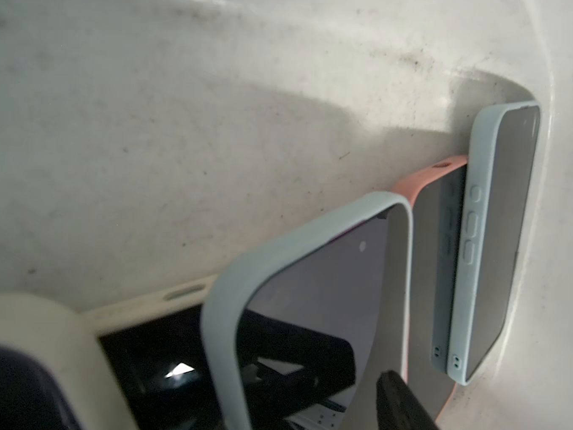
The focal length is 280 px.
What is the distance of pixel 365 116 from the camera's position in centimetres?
10.4

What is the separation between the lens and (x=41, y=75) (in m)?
0.068

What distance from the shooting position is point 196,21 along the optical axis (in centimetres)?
7.5

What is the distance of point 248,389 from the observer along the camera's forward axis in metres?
0.078

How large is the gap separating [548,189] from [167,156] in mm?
229

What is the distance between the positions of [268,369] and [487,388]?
225 millimetres

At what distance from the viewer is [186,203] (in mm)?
88

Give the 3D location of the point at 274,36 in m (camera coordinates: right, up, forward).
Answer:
(-0.003, 0.047, 0.083)

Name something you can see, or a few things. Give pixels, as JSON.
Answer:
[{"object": "pale grey-blue-cased phone", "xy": [314, 306]}]

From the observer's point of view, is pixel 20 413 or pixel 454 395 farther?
pixel 454 395

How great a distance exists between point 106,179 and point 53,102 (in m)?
0.018

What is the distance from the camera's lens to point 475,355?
167 millimetres

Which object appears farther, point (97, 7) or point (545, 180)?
point (545, 180)

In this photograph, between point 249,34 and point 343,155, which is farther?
point 343,155

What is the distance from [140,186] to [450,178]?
12.2cm

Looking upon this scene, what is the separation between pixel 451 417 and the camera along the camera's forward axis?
20.6cm

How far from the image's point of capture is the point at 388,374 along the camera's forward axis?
3.35 inches

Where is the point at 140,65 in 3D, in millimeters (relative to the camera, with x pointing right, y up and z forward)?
(-35, 34, 75)
